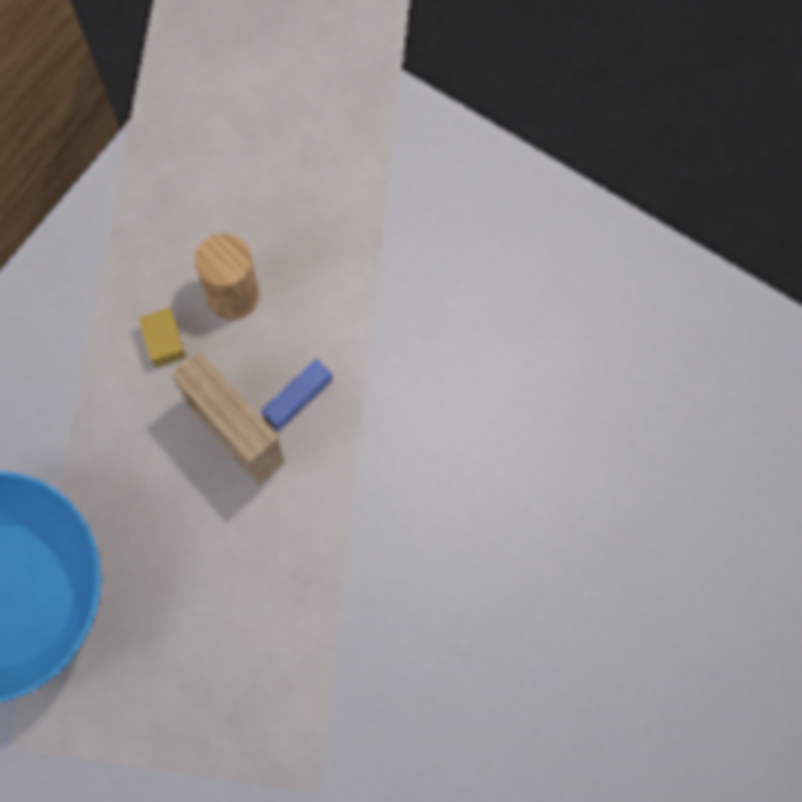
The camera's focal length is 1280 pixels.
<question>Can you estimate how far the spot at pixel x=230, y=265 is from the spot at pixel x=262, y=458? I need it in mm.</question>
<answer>135</answer>
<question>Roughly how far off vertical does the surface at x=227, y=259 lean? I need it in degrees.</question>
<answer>90</answer>
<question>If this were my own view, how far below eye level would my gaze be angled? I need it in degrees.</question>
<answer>73</answer>
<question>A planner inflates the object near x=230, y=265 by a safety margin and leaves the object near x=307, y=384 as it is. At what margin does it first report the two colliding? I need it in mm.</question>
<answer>64</answer>
